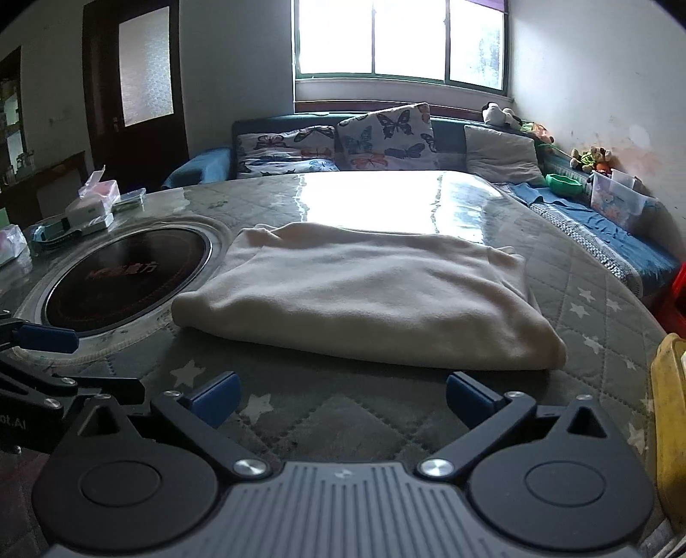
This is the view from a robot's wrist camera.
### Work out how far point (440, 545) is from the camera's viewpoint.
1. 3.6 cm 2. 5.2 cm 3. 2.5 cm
1

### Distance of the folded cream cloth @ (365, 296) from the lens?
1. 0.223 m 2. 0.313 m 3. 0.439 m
1

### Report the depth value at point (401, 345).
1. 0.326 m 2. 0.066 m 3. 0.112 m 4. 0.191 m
4

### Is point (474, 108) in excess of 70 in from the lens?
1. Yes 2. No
1

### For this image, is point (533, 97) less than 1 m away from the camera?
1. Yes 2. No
2

